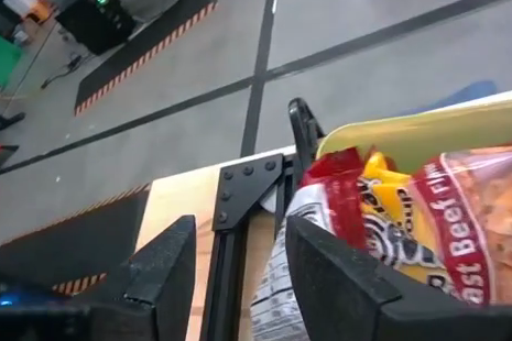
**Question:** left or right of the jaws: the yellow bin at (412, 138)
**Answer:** From what I can see, right.

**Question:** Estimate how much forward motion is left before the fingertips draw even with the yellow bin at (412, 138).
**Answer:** 89 mm ahead.

